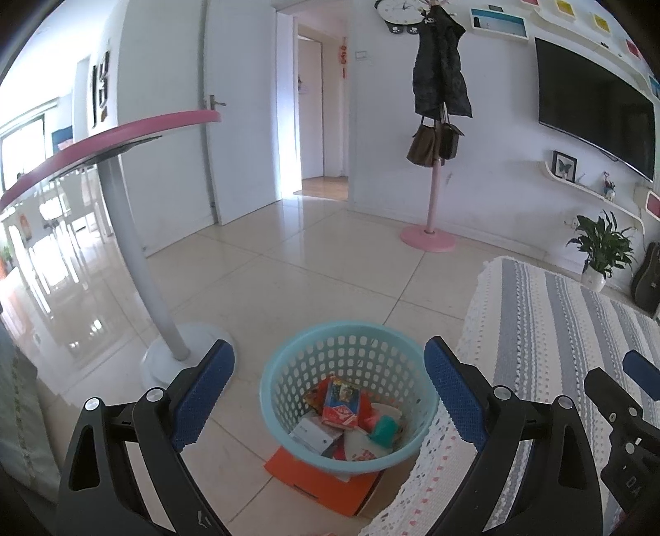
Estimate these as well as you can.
<question>Give an estimate of the distance between the orange box at (317, 480) and the basket at (348, 396). [meters]</question>
<answer>0.22</answer>
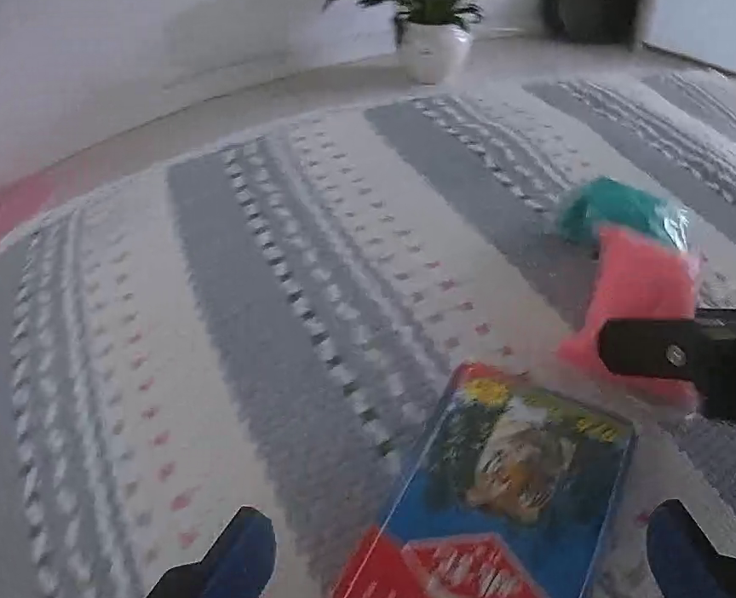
<question>Give an estimate of the distance between the surface at (521, 45) and the surface at (490, 157). [meters]</question>
<answer>1.65</answer>
